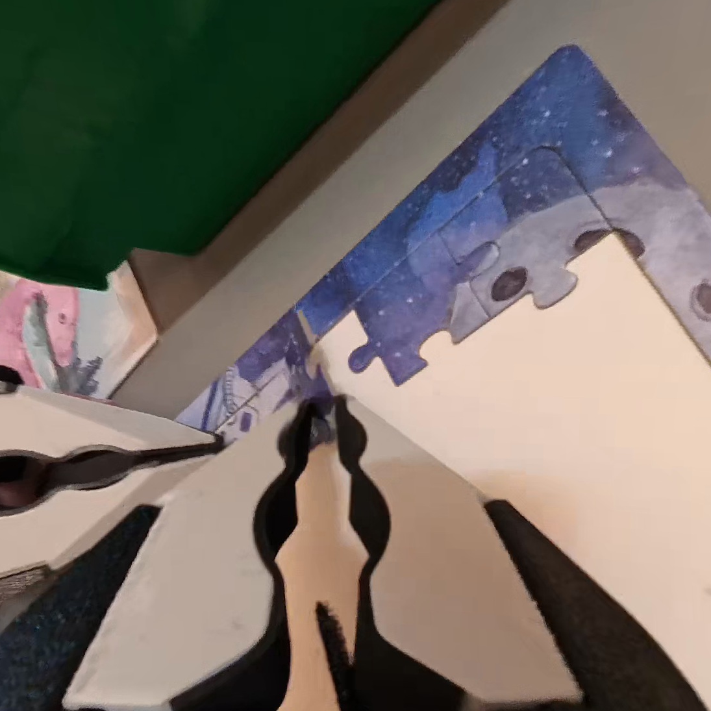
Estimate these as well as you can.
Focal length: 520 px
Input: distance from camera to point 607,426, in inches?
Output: ~4.8 inches
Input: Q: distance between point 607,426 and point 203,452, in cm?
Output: ~12.5 centimeters
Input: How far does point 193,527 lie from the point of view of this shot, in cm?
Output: ~8.4 centimeters
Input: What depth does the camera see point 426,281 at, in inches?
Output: ~5.9 inches
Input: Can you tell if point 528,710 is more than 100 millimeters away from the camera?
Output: no
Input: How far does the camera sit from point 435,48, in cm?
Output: ~15.5 centimeters
